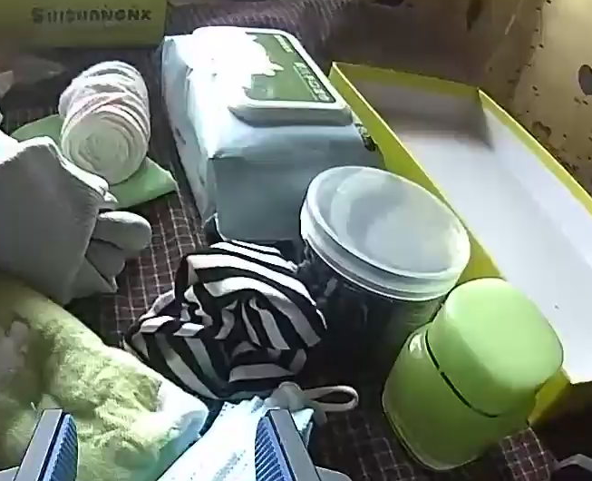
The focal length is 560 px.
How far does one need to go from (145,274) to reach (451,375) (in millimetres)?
138

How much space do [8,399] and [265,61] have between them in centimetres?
21.2

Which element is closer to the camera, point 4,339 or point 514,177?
point 4,339

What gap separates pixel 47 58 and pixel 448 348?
342 mm

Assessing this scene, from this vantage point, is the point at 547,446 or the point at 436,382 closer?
the point at 436,382

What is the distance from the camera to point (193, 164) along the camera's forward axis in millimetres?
274

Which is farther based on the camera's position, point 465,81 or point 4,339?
point 465,81

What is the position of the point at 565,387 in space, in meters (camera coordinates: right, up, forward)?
(0.120, -0.059, 0.217)

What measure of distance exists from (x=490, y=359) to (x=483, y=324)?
0.051ft

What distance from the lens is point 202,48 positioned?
0.942ft

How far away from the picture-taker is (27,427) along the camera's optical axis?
14.7 cm

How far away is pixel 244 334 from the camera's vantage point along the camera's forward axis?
19.9cm

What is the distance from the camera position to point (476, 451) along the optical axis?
0.652 ft

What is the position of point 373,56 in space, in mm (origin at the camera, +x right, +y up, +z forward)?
(79, 173, 511)

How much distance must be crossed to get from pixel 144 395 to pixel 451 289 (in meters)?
0.12

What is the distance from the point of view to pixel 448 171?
1.283ft

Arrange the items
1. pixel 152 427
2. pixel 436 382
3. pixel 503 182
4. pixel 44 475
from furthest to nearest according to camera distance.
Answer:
pixel 503 182 → pixel 436 382 → pixel 152 427 → pixel 44 475

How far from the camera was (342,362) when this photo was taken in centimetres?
23.0

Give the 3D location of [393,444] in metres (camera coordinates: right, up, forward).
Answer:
(0.042, -0.079, 0.211)

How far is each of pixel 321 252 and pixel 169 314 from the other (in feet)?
0.21

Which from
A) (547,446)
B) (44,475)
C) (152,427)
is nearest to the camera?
(44,475)

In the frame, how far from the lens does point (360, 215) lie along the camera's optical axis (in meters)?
0.22

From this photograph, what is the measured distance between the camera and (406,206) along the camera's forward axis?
0.23m
